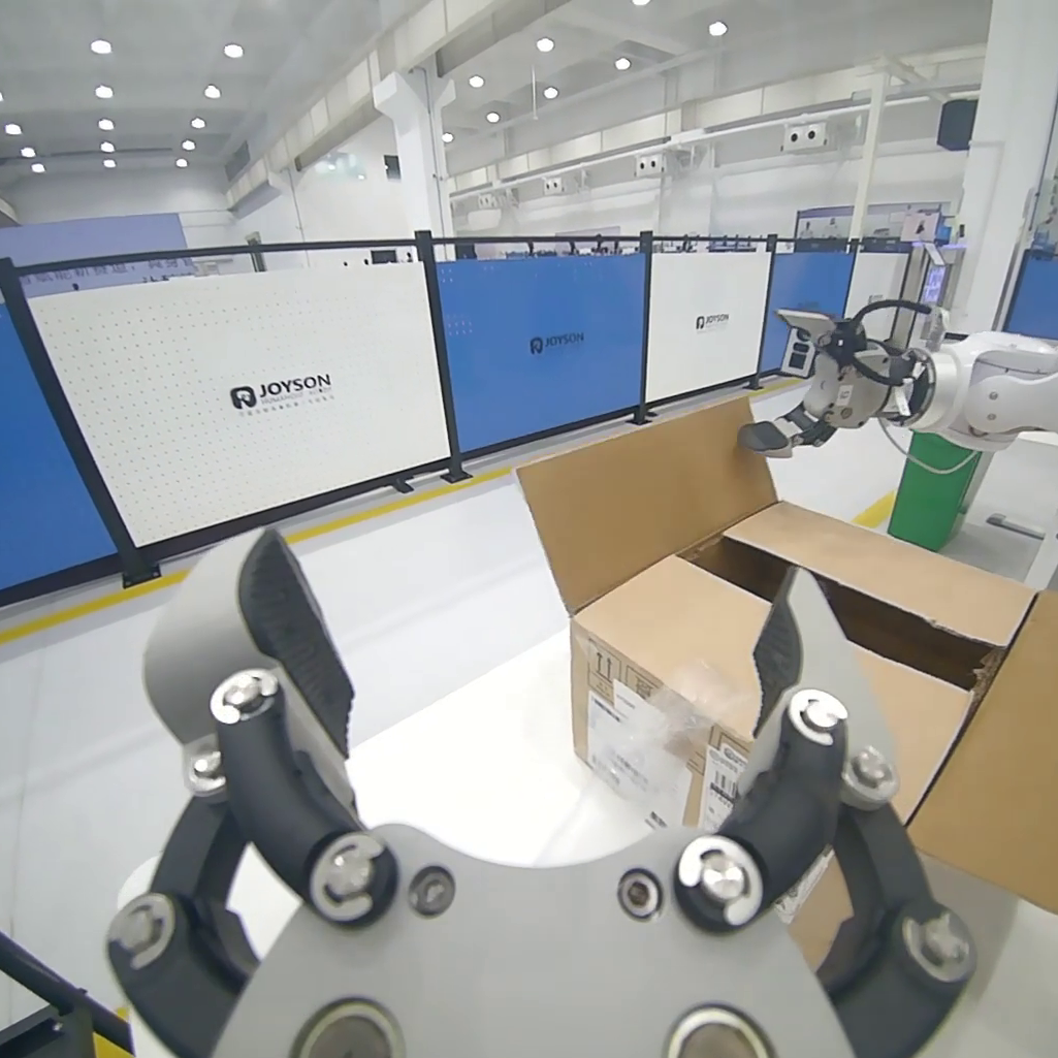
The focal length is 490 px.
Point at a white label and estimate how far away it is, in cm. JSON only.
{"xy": [626, 736], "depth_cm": 38.2}
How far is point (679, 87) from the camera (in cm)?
728.6
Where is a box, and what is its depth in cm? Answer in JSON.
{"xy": [1033, 716], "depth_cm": 26.8}
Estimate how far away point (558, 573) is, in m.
0.394
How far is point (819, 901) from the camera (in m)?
0.277
